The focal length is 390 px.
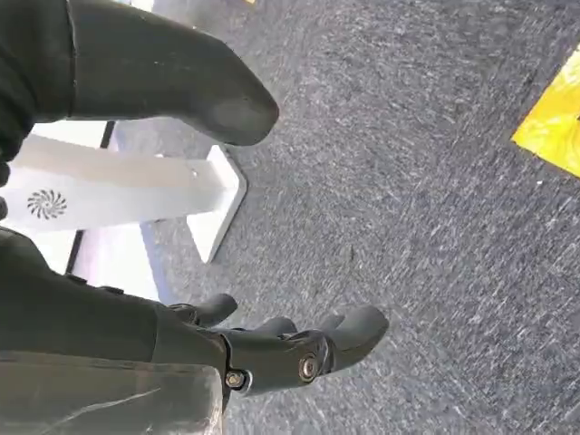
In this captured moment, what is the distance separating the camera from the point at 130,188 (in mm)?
1067

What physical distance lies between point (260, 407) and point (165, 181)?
676mm

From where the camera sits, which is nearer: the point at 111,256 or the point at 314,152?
the point at 314,152

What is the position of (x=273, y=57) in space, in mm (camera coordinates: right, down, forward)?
(-50, -467, 1145)

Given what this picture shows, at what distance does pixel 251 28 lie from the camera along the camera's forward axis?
1.267 m

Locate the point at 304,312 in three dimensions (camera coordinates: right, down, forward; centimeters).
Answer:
(3.2, 22.1, 91.5)

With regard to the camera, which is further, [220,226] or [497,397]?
[220,226]

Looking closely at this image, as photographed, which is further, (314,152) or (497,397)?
(314,152)

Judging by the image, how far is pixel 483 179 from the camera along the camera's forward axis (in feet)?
2.051

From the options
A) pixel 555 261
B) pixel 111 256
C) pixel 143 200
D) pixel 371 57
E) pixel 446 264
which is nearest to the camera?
pixel 555 261

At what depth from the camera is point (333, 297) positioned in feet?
2.783

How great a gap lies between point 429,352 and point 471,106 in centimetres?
41.5

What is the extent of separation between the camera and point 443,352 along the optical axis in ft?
2.097

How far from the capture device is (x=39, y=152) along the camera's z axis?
997mm

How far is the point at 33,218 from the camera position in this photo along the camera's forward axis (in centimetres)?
101.6

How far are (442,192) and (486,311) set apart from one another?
0.204m

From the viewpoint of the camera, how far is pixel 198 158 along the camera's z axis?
148.3 centimetres

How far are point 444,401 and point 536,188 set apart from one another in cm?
35.6

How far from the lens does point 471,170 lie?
0.641 m

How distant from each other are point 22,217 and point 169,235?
0.652m

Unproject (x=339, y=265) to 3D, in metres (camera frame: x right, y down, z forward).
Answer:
(0.105, 0.102, 0.847)

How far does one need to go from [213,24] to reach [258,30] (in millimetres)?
381

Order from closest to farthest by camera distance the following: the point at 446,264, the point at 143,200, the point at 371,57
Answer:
the point at 446,264 → the point at 371,57 → the point at 143,200
